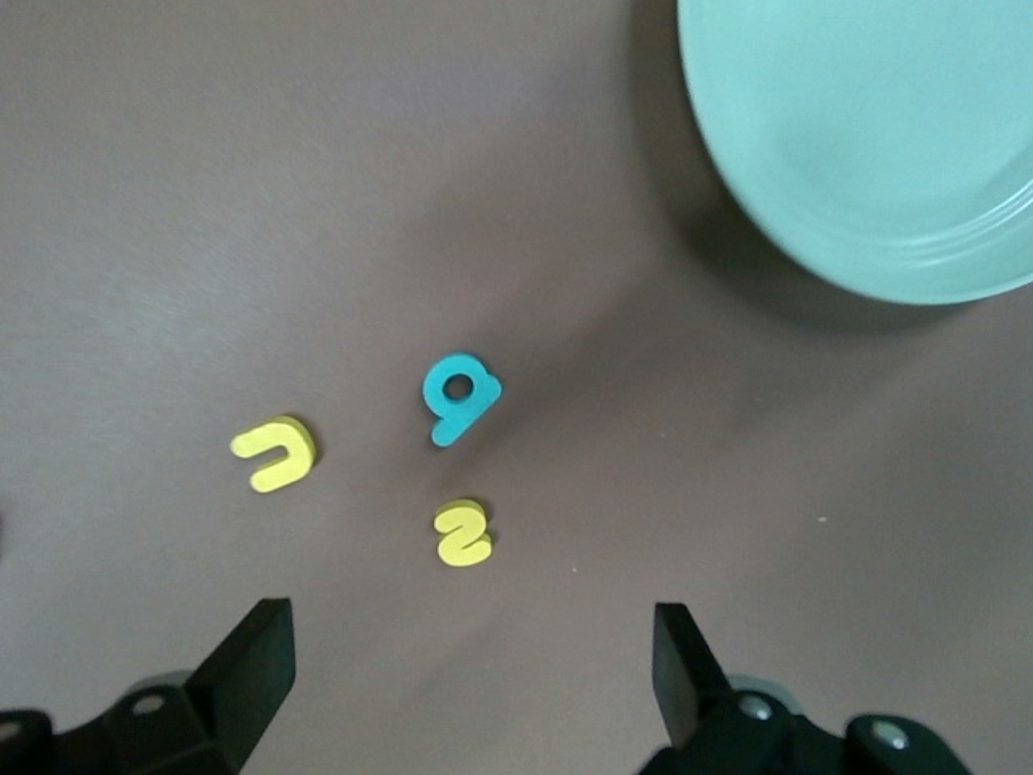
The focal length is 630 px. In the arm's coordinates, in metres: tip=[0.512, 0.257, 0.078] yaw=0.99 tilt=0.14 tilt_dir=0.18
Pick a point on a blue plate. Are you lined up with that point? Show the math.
Blue plate: at (865, 125)
Where the gripper would land: (470, 507)
Gap right in the image: about 0.144 m
Gap up in the image: about 0.135 m
Image right, in the arm's axes = (cos(yaw), sin(yaw)) = (cos(0.99), sin(0.99)) = (0.549, 0.836)
Image up, in the arm's axes = (-sin(yaw), cos(yaw)) = (-0.836, 0.549)
Move = gap right * image right + gap up * image up = 0.144 * (0.549, 0.836) + 0.135 * (-0.836, 0.549) = (-0.034, 0.194) m
Goal = tip + move = (0.512, 0.257) + (-0.034, 0.194) = (0.478, 0.451) m
Distance to move = sqrt((-0.034)^2 + 0.194^2) = 0.197 m
Lined up (within 0.02 m)? 0.197 >= 0.02, so no
